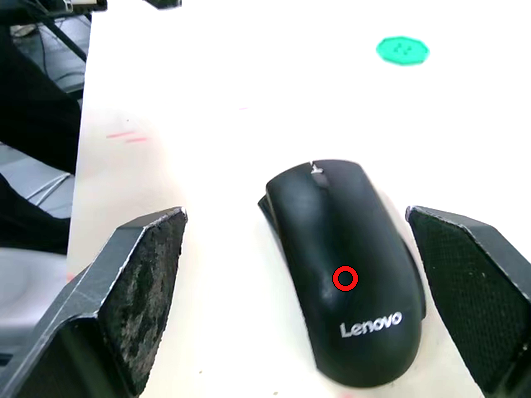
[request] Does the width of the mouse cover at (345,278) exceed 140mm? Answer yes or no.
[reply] no
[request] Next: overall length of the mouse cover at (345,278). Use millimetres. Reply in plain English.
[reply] Approximately 114mm.
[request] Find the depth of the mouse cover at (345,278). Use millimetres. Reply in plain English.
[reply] Roughly 145mm.
